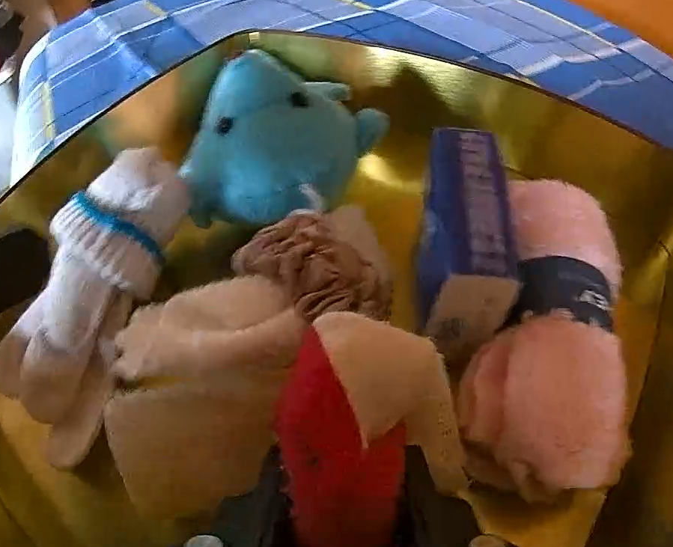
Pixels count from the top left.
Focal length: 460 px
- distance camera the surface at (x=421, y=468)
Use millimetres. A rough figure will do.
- 95 mm
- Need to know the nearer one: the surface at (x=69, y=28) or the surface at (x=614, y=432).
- the surface at (x=614, y=432)
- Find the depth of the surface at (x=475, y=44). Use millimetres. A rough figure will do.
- 329 mm
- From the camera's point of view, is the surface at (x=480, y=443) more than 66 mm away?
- yes
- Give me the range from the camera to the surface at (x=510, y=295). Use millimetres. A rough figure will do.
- 125 mm
